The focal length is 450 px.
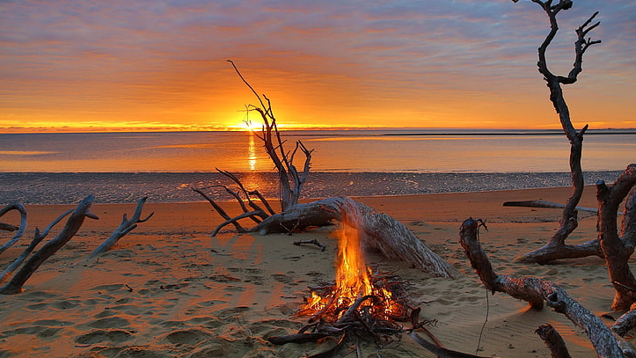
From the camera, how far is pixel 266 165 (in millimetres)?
28652

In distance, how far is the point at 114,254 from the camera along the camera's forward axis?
649cm

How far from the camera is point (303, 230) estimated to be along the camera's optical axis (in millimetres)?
8438

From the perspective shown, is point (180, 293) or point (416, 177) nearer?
point (180, 293)

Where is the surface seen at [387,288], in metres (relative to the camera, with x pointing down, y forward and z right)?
(1.03, 4.27, 0.66)

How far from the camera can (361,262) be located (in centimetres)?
471

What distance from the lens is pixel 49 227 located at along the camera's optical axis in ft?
15.7

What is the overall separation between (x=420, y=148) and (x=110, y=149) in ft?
117

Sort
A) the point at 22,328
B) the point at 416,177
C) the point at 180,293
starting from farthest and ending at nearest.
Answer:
the point at 416,177 → the point at 180,293 → the point at 22,328

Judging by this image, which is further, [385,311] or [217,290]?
[217,290]

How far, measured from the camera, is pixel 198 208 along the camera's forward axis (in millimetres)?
12420

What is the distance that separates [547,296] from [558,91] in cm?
334

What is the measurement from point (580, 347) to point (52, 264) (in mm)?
6016

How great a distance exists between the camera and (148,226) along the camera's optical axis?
9896 millimetres

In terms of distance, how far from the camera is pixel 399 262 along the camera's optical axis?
5.90 meters

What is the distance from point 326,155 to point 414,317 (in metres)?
36.0

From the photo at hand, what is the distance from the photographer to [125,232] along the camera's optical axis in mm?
6854

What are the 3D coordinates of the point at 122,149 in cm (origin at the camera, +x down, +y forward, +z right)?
(-337, 5232, -2269)

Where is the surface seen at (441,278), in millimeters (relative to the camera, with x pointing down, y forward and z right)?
(1157, 5245, 1434)

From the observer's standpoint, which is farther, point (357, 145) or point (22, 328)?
point (357, 145)

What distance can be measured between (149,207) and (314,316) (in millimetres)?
10216

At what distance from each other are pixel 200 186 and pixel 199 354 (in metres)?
15.2

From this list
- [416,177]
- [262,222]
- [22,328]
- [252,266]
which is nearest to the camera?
[22,328]
